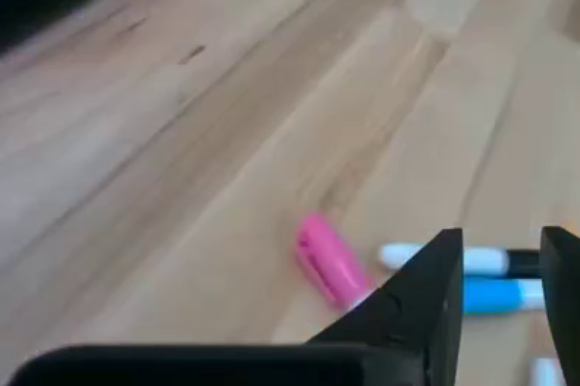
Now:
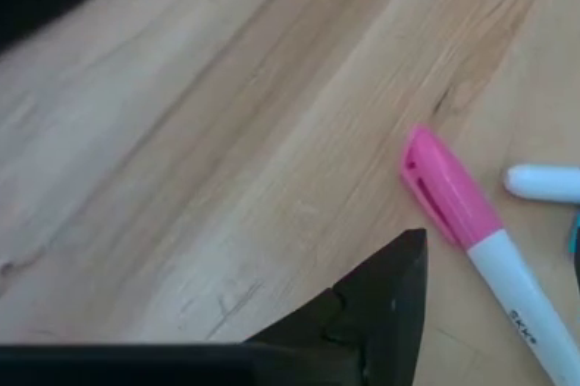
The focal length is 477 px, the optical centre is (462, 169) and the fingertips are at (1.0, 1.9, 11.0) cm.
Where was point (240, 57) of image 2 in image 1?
[155, 156]
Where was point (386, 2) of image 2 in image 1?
[284, 118]
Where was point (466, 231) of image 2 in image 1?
[347, 293]
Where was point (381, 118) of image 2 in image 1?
[277, 207]
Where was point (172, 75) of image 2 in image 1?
[91, 167]
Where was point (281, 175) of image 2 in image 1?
[189, 251]
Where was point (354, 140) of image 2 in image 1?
[255, 224]
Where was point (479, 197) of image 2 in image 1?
[358, 269]
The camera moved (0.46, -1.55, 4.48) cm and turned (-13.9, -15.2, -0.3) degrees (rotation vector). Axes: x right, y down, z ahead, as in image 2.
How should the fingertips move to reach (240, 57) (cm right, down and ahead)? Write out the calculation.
In image 1: (155, 156)
Lens distortion: small
Without the rotation = (155, 156) rotated by (13.9, 15.2, 0.3) degrees = (305, 44)
Parallax in x = 305 - 240 = 65 px
Pixels from centre = 305 - 462 = -157 px
Depth = (focal length * move right - pixels from centre * move ahead) / parallax = (477 * 0.46 - (-157) * 4.48) / 65 = (219.42 - (-703.36)) / 65 = 922.78 / 65 = 14.2 cm
Right of the camera = (x - centre x) * depth / focal length = (240 - 462) * 14.2 / 477 = -6.6 cm
Down from the camera = (y - centre y) * depth / focal length = (57 - 169) * 14.2 / 477 = -3.3 cm
Offset = (right, down, depth) - fingertips = (-6.6, -3.3, 14.2) - (1.0, 1.9, 11.0) = (-7.6, -5.2, 3.2) cm
If I closed now, would that point be between the fingertips? no
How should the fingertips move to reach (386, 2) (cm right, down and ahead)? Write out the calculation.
In image 1: (284, 118)
Lens distortion: small
Without the rotation = (284, 118) rotated by (13.9, 15.2, 0.3) degrees = (413, 1)
Parallax in x = 413 - 386 = 27 px
Pixels from centre = 413 - 462 = -49 px
Depth = (focal length * move right - pixels from centre * move ahead) / parallax = (477 * 0.46 - (-49) * 4.48) / 27 = (219.42 - (-219.52)) / 27 = 438.94 / 27 = 16.3 cm
Right of the camera = (x - centre x) * depth / focal length = (386 - 462) * 16.3 / 477 = -2.6 cm
Down from the camera = (y - centre y) * depth / focal length = (2 - 169) * 16.3 / 477 = -5.7 cm
Offset = (right, down, depth) - fingertips = (-2.6, -5.7, 16.3) - (1.0, 1.9, 11.0) = (-3.6, -7.6, 5.3) cm
If I closed now, would that point be between the fingertips? no
